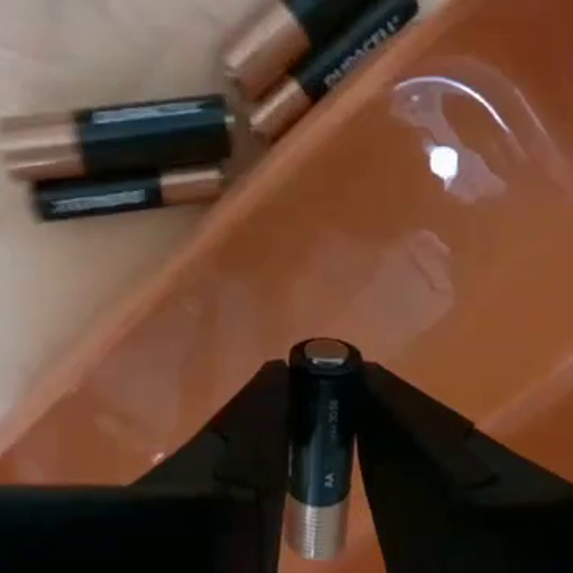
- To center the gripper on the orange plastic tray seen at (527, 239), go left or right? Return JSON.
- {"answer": "right"}
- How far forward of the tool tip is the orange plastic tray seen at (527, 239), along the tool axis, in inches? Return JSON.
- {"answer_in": 1.9}
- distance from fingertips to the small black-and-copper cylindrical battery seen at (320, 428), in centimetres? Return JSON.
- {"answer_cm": 1.8}
